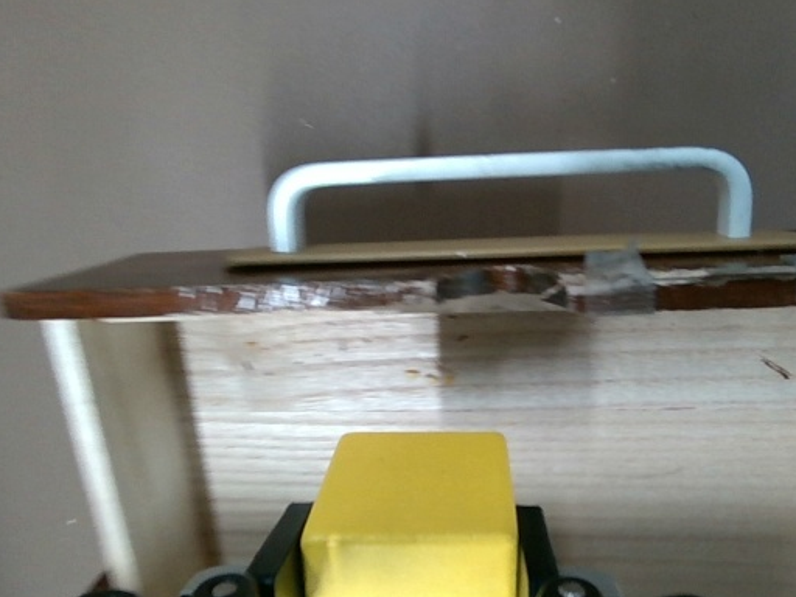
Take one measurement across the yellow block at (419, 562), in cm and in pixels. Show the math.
Actual size ≈ 4.7 cm
Edges: (303, 562), (516, 562)
Apparent size = 516 - 303 = 213 px
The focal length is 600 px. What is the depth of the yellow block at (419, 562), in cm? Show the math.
Distance from the camera = focal length × actual size / apparent size = 600 × 4.7 / 213 = 13.2 cm
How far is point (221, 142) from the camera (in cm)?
35.5
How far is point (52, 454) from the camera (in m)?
0.441
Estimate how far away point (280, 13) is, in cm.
32.9
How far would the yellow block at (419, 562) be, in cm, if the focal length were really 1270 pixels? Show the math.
Distance from the camera = focal length × actual size / apparent size = 1270 × 4.7 / 213 = 28.0 cm
